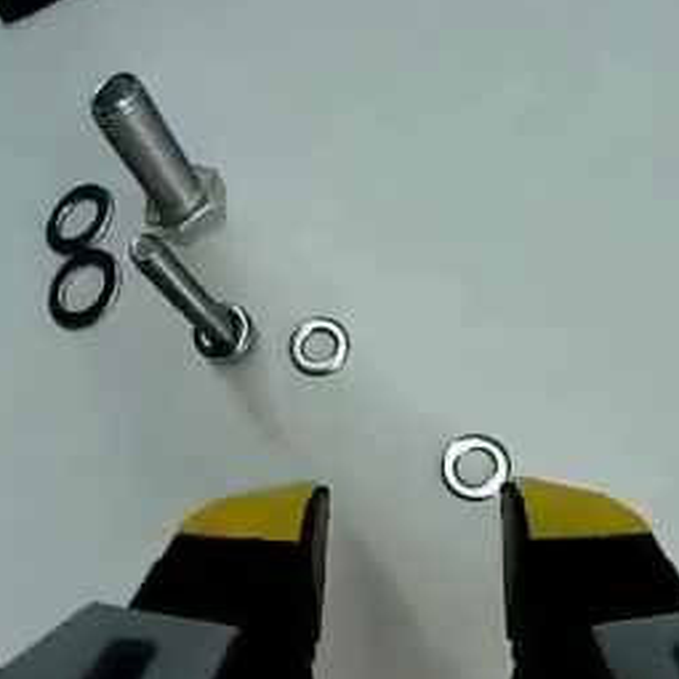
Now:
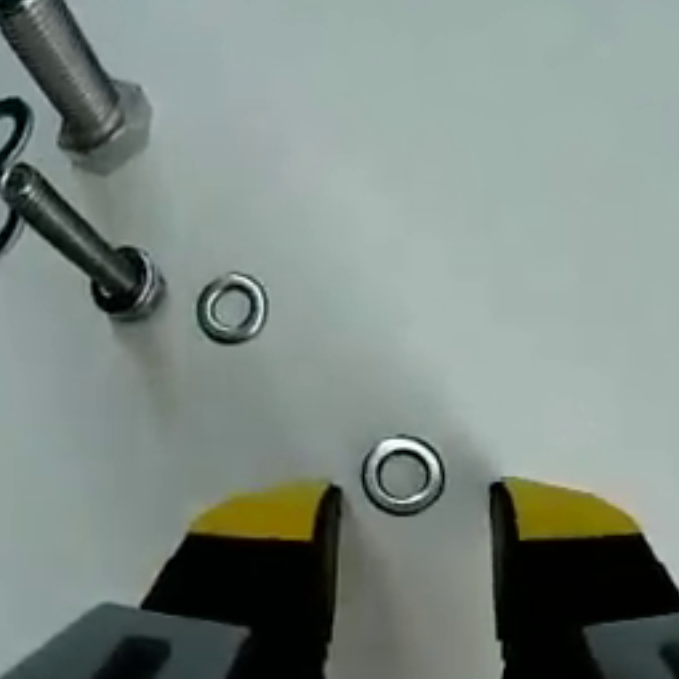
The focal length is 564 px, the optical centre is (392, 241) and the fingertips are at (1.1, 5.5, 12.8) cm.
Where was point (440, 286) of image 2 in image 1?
[490, 315]
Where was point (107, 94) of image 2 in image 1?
[190, 178]
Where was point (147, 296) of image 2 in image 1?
[244, 343]
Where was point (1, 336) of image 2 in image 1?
[106, 388]
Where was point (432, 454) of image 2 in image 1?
[500, 450]
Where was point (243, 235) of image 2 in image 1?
[318, 288]
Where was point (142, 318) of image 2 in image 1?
[239, 361]
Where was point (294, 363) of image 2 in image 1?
[376, 388]
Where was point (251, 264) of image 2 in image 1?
[330, 310]
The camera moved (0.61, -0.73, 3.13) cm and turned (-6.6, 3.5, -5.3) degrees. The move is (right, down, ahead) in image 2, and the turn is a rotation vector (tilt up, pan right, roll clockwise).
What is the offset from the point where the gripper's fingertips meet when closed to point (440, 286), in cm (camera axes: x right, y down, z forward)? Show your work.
Match in image 1: (490, 315)
Lens distortion: small
Without the rotation = (490, 315) rotated by (6.6, -3.5, 5.3) degrees = (450, 256)
Shift in y = 256 - 286 = -30 px
Pixels from centre = 256 - 241 = 15 px
Depth = (focal length * move down - pixels from centre * move ahead) / shift = (564 * (-0.73) - 15 * 3.13) / (-30) = (-411.72 - 46.95) / (-30) = -458.67 / (-30) = 15.3 cm
Right of the camera = (x - centre x) * depth / focal length = (440 - 392) * 15.3 / 564 = 1.3 cm
Down from the camera = (y - centre y) * depth / focal length = (286 - 241) * 15.3 / 564 = 1.2 cm
From the fingertips = (right, down, depth) - fingertips = (1.3, 1.2, 15.3) - (1.1, 5.5, 12.8) = (0.2, -4.3, 2.5) cm
Between the fingers? no
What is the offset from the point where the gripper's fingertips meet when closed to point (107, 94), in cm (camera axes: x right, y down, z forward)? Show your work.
Match in image 1: (190, 178)
Lens distortion: too large to triangulate
Depth ~ 15.1 cm
Right of the camera ~ -8.6 cm
Down from the camera ~ -4.4 cm
From the fingertips = (right, down, depth) - fingertips = (-8.6, -4.4, 15.1) - (1.1, 5.5, 12.8) = (-9.7, -9.9, 2.3) cm
Between the fingers? no
